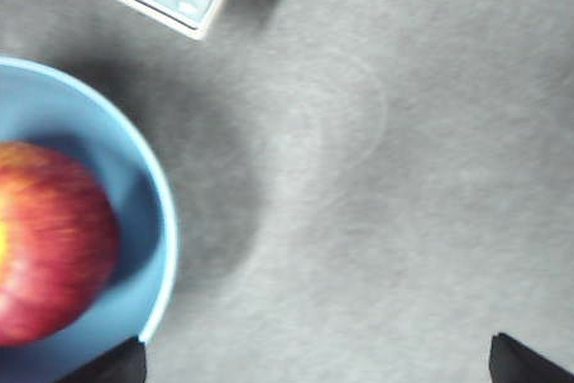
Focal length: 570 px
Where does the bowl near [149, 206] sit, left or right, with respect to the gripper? left
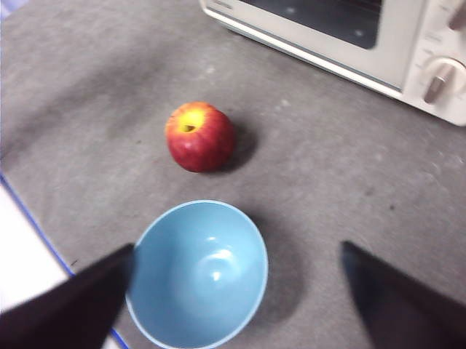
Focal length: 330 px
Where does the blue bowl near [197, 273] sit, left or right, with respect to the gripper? left
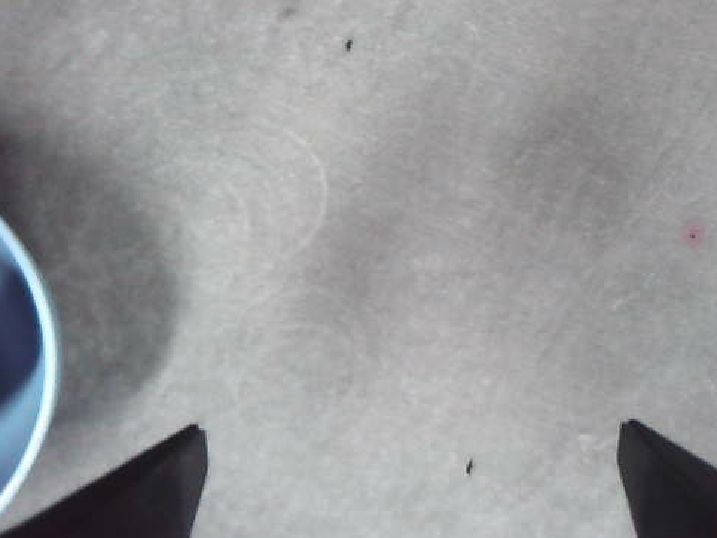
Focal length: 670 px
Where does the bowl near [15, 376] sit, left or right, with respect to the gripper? left
